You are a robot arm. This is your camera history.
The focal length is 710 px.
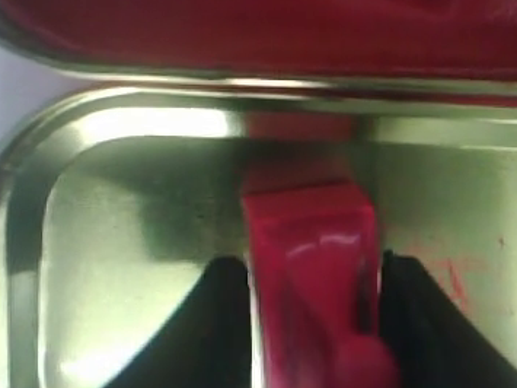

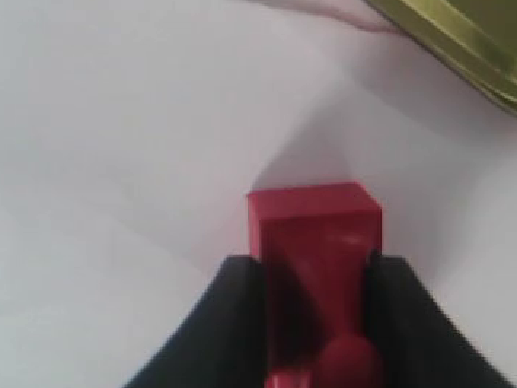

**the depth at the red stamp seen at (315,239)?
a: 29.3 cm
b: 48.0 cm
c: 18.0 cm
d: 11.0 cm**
d

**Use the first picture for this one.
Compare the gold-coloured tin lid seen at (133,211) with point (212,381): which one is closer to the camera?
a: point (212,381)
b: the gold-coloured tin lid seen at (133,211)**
a

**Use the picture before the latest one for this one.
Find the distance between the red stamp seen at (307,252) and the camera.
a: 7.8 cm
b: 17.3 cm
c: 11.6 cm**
c

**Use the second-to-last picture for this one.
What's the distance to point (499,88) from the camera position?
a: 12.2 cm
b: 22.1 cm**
a

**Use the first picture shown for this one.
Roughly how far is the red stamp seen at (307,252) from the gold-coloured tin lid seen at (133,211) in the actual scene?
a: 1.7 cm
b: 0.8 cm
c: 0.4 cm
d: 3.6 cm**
d

